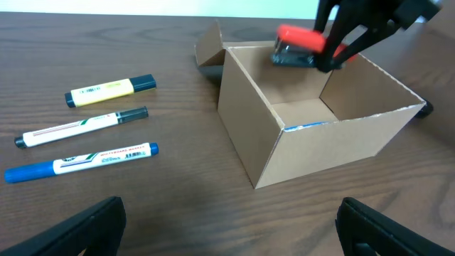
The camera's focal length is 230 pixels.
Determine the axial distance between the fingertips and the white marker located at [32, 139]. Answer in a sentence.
It's 14.3 centimetres.
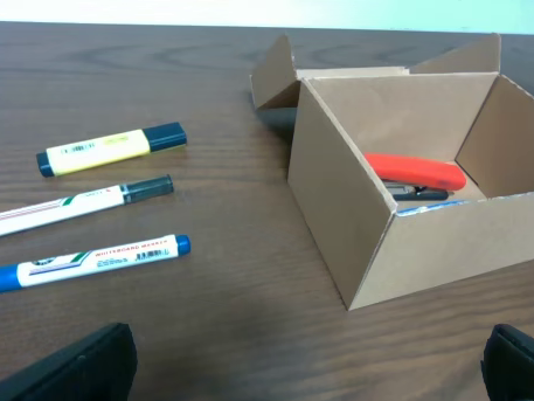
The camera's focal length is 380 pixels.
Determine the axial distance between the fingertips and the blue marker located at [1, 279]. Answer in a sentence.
It's 11.0 centimetres.
